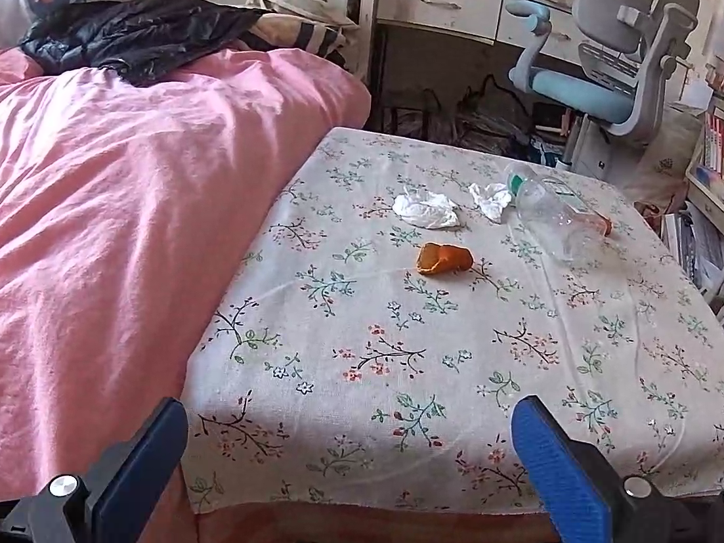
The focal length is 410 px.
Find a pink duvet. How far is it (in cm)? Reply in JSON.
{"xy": [30, 262], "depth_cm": 22.5}
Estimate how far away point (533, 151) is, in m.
1.569
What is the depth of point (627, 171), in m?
1.001
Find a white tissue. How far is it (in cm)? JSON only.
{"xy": [424, 209], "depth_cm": 39.5}
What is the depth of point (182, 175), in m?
0.325
